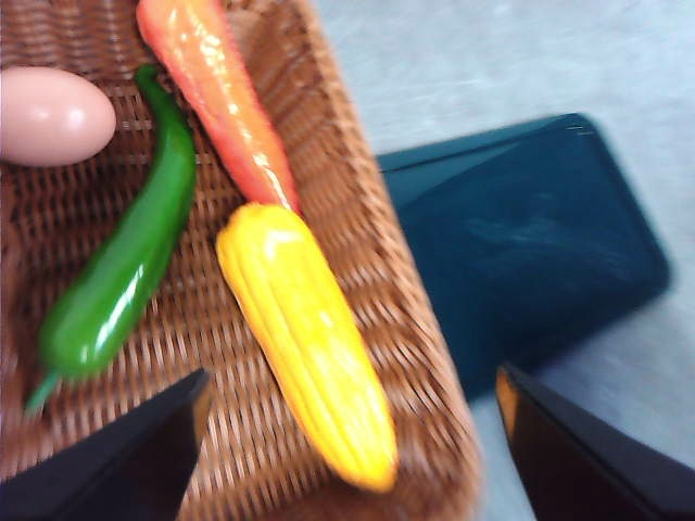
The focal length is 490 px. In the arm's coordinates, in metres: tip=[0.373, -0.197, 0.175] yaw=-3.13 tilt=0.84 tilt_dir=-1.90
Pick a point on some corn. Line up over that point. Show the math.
Corn: at (276, 270)
Spot straight below the gripper: (261, 430)
Offset right in the image ≈ -0.007 m, after correcting for the viewing angle (in raw pixels, the point is right of the landing spot)
Offset up in the image ≈ 0.063 m
Image right, in the arm's axes = (cos(yaw), sin(yaw)) = (cos(-3.13), sin(-3.13)) = (-1.000, -0.012)
Image up, in the arm's axes = (-sin(yaw), cos(yaw)) = (0.012, -1.000)
Move = offset right × image right + offset up × image up = -0.007 × (-1.000, -0.012) + 0.063 × (0.012, -1.000) = (0.008, -0.063) m
Goal = tip + move = (0.373, -0.197) + (0.008, -0.063) = (0.381, -0.260) m
Distance to move = √(0.008² + (-0.063)²) = 0.064 m
Lined up to begin with (within 0.02 m)? 0.064 ≥ 0.02, so no
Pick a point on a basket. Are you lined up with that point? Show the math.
Basket: at (258, 471)
Spot straight below the gripper: (261, 430)
Offset right in the image ≈ 0.001 m
Offset up in the image ≈ -0.018 m
Image right, in the arm's axes = (cos(yaw), sin(yaw)) = (cos(-3.13), sin(-3.13)) = (-1.000, -0.012)
Image up, in the arm's axes = (-sin(yaw), cos(yaw)) = (0.012, -1.000)
Move = offset right × image right + offset up × image up = 0.001 × (-1.000, -0.012) + (-0.018) × (0.012, -1.000) = (-0.001, 0.018) m
Goal = tip + move = (0.373, -0.197) + (-0.001, 0.018) = (0.372, -0.179) m
Distance to move = √((-0.001)² + 0.018²) = 0.018 m
Lined up (within 0.02 m)? 0.018 < 0.02, so yes
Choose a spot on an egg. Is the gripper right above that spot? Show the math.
Egg: at (57, 116)
Spot straight below the gripper: (261, 430)
Offset right in the image ≈ -0.107 m
Offset up in the image ≈ 0.125 m
Image right, in the arm's axes = (cos(yaw), sin(yaw)) = (cos(-3.13), sin(-3.13)) = (-1.000, -0.012)
Image up, in the arm's axes = (-sin(yaw), cos(yaw)) = (0.012, -1.000)
Move = offset right × image right + offset up × image up = -0.107 × (-1.000, -0.012) + 0.125 × (0.012, -1.000) = (0.108, -0.124) m
Goal = tip + move = (0.373, -0.197) + (0.108, -0.124) = (0.481, -0.321) m
Distance to move = √(0.108² + (-0.124)²) = 0.164 m
Lined up (within 0.02 m)? 0.164 ≥ 0.02, so no
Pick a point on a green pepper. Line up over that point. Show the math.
Green pepper: at (85, 328)
Spot straight below the gripper: (261, 430)
Offset right in the image ≈ -0.079 m
Offset up in the image ≈ 0.035 m
Image right, in the arm's axes = (cos(yaw), sin(yaw)) = (cos(-3.13), sin(-3.13)) = (-1.000, -0.012)
Image up, in the arm's axes = (-sin(yaw), cos(yaw)) = (0.012, -1.000)
Move = offset right × image right + offset up × image up = -0.079 × (-1.000, -0.012) + 0.035 × (0.012, -1.000) = (0.079, -0.034) m
Goal = tip + move = (0.373, -0.197) + (0.079, -0.034) = (0.452, -0.231) m
Distance to move = √(0.079² + (-0.034)²) = 0.086 m
Lined up to begin with (within 0.02 m)? 0.086 ≥ 0.02, so no
